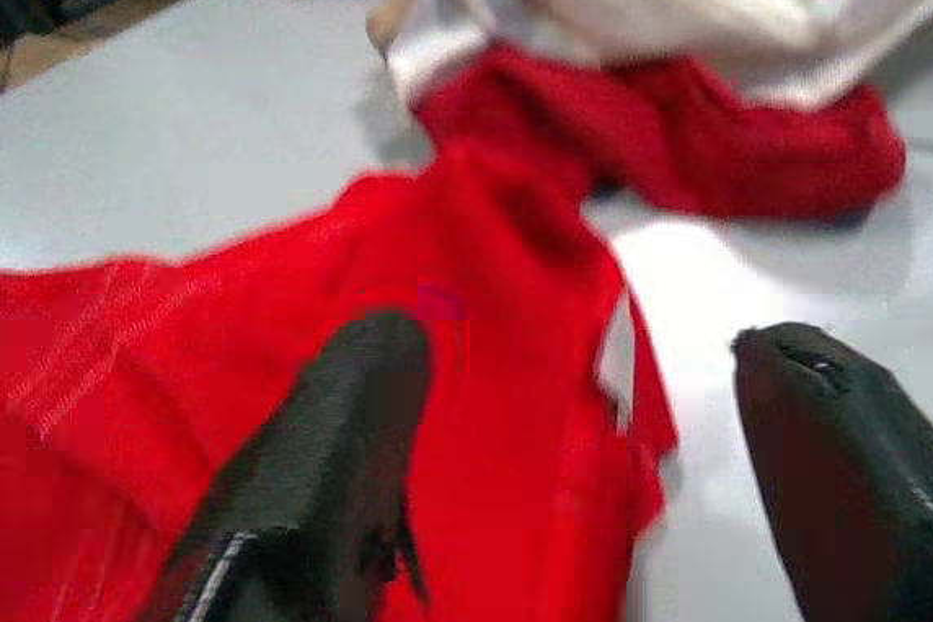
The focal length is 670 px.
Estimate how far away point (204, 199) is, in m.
0.323
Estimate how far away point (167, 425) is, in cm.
15.8
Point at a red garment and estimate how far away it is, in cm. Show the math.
Pixel: (658, 126)
Edges: (422, 101), (904, 163)
Apparent size = √((904 - 422)² + (163 - 101)²) = 486 px
Real size ≈ 18.3 cm
Distance from the camera = focal length · real size / apparent size = 670 · 18.3 / 486 = 25.2 cm
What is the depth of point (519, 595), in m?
0.120
